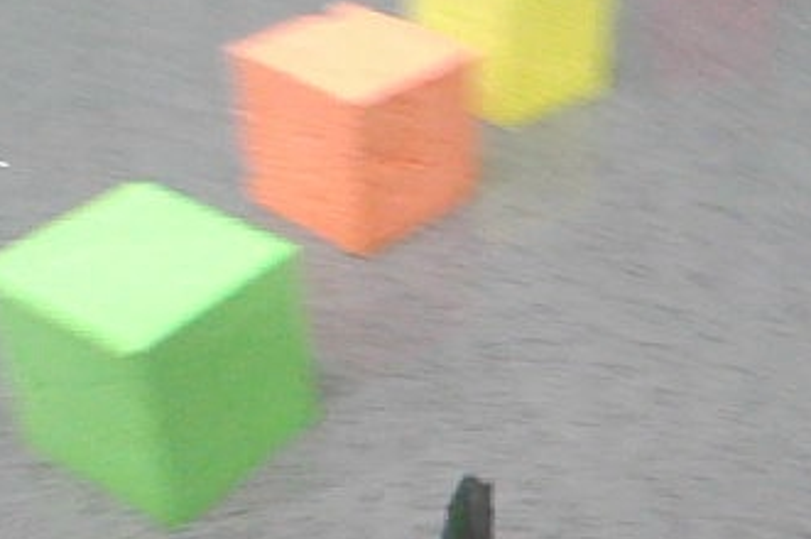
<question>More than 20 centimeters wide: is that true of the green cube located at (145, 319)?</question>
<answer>nope</answer>
